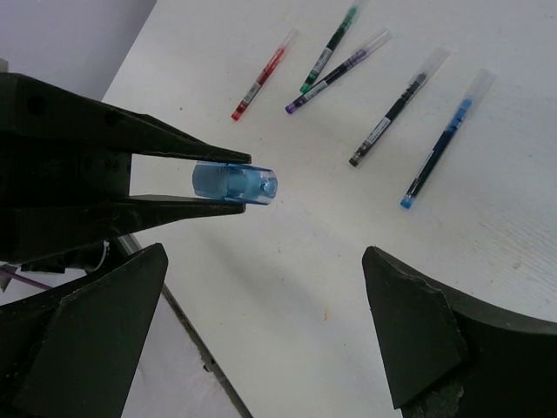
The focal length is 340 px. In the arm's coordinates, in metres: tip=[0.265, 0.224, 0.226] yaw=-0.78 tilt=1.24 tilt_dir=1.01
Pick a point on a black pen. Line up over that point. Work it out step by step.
Black pen: at (436, 60)
Where the gripper would land: (392, 286)
Gap right in the image ≈ 0.066 m
Gap up in the image ≈ 0.218 m
Image right, in the arm's axes = (cos(yaw), sin(yaw)) = (cos(-0.78), sin(-0.78)) = (0.711, -0.703)
Image up, in the arm's axes = (-sin(yaw), cos(yaw)) = (0.703, 0.711)
Move = gap right × image right + gap up × image up = 0.066 × (0.711, -0.703) + 0.218 × (0.703, 0.711) = (0.200, 0.109) m
Goal = tip + move = (0.265, 0.224) + (0.200, 0.109) = (0.465, 0.333) m
Distance to move = √(0.200² + 0.109²) = 0.228 m
Lined up to begin with (within 0.02 m)? 0.228 ≥ 0.02, so no
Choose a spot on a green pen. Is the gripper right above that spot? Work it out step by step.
Green pen: at (335, 43)
Where the gripper would land: (392, 286)
Gap right in the image ≈ -0.037 m
Gap up in the image ≈ 0.284 m
Image right, in the arm's axes = (cos(yaw), sin(yaw)) = (cos(-0.78), sin(-0.78)) = (0.711, -0.703)
Image up, in the arm's axes = (-sin(yaw), cos(yaw)) = (0.703, 0.711)
Move = gap right × image right + gap up × image up = -0.037 × (0.711, -0.703) + 0.284 × (0.703, 0.711) = (0.173, 0.228) m
Goal = tip + move = (0.265, 0.224) + (0.173, 0.228) = (0.438, 0.452) m
Distance to move = √(0.173² + 0.228²) = 0.286 m
Lined up (within 0.02 m)? 0.286 ≥ 0.02, so no
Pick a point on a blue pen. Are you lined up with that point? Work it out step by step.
Blue pen: at (484, 78)
Where the gripper would land: (392, 286)
Gap right in the image ≈ 0.102 m
Gap up in the image ≈ 0.183 m
Image right, in the arm's axes = (cos(yaw), sin(yaw)) = (cos(-0.78), sin(-0.78)) = (0.711, -0.703)
Image up, in the arm's axes = (-sin(yaw), cos(yaw)) = (0.703, 0.711)
Move = gap right × image right + gap up × image up = 0.102 × (0.711, -0.703) + 0.183 × (0.703, 0.711) = (0.201, 0.058) m
Goal = tip + move = (0.265, 0.224) + (0.201, 0.058) = (0.466, 0.282) m
Distance to move = √(0.201² + 0.058²) = 0.209 m
Lined up (within 0.02 m)? 0.209 ≥ 0.02, so no
